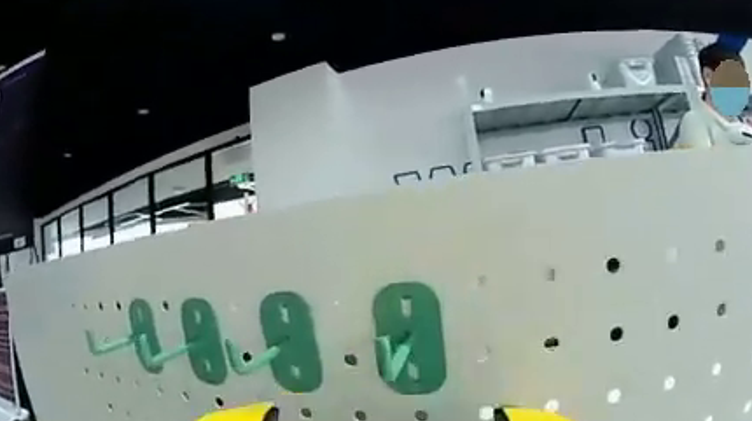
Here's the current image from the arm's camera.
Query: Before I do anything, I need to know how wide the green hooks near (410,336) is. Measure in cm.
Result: 2.5 centimetres
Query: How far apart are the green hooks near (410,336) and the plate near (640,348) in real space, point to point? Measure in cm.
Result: 9.1 centimetres
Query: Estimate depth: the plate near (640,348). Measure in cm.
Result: 11.0 centimetres
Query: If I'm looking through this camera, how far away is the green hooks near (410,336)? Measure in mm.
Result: 135 millimetres
